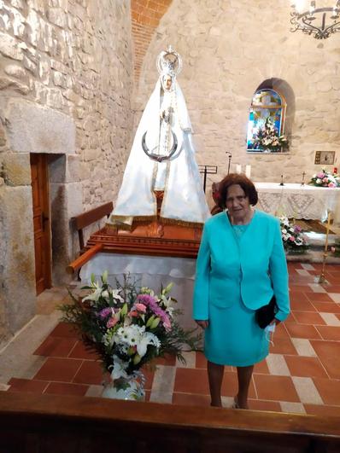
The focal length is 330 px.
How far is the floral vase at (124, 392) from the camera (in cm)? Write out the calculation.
Opposite edges: (102, 389), (144, 389)
True size ≈ 21.7 cm
Size in the image = 144 - 102 = 42 px
Distance = focal length × true size / size in the image = 330 × 21.7 / 42 = 170.5 cm
